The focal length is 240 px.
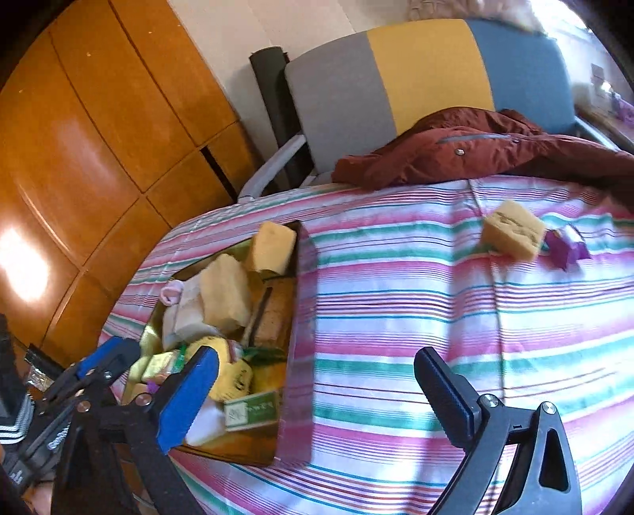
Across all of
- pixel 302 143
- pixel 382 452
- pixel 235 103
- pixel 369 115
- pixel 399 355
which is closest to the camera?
pixel 382 452

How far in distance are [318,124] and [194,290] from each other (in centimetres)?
83.9

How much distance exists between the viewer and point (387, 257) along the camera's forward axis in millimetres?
272

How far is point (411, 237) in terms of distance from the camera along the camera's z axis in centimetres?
27.7

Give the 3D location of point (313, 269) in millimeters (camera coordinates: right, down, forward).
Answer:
(-3, -9, 287)

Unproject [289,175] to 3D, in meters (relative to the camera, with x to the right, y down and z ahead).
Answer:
(-0.127, -0.492, 1.100)

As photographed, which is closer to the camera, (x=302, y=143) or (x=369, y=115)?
(x=369, y=115)

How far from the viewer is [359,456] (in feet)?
0.499

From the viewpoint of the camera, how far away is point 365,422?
170mm

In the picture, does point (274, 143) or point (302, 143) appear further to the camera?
point (274, 143)

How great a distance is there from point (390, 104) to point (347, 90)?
165 mm

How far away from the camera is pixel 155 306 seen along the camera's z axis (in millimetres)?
343

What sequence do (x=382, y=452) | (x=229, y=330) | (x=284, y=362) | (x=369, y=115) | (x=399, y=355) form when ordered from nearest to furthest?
(x=382, y=452), (x=399, y=355), (x=284, y=362), (x=229, y=330), (x=369, y=115)

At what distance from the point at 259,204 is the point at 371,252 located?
330 mm

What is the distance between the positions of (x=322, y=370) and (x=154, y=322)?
0.293 metres

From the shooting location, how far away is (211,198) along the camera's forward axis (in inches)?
42.45

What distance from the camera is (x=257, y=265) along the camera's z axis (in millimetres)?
258

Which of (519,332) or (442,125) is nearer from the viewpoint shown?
(519,332)

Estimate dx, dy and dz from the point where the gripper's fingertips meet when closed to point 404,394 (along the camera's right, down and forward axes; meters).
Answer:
(0.071, 0.059, 0.045)

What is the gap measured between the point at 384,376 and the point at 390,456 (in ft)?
0.232

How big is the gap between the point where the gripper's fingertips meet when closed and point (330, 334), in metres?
0.114

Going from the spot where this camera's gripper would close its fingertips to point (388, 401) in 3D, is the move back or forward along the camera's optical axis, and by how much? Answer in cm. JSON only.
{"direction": "forward", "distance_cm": 4.6}

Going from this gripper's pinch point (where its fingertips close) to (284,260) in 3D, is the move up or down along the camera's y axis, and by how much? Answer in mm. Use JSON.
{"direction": "up", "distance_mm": 56}

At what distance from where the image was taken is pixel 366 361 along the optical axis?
0.206 meters

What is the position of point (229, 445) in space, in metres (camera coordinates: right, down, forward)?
(-0.089, 0.171, 0.195)

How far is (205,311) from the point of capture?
9.98 inches

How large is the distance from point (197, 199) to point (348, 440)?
114.5cm
